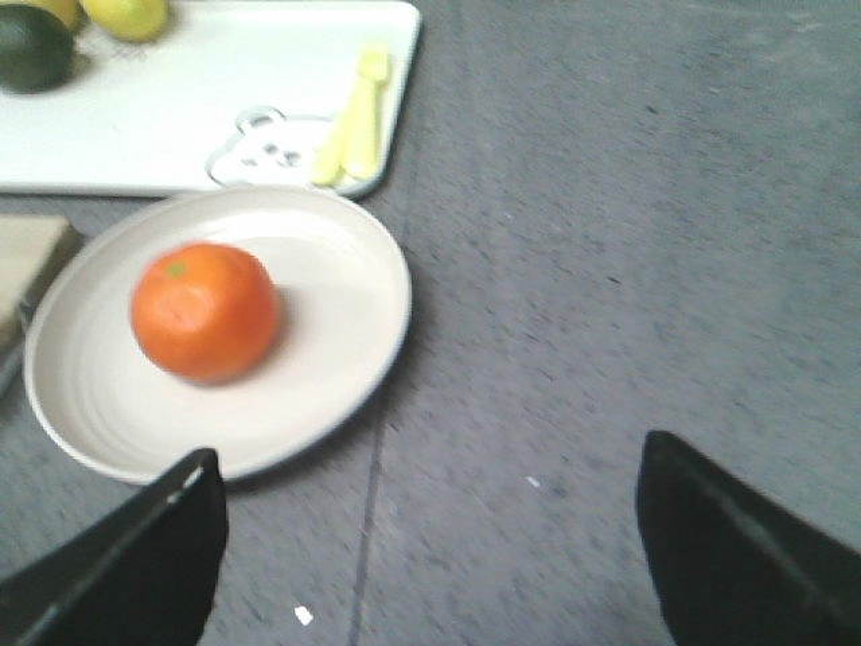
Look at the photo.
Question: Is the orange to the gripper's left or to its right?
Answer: Left.

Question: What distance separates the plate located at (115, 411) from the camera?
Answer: 335 mm.

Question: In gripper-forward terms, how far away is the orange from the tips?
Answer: 197 mm.

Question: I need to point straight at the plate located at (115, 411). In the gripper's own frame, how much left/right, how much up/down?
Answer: 159 mm to the left, then 95 mm down.

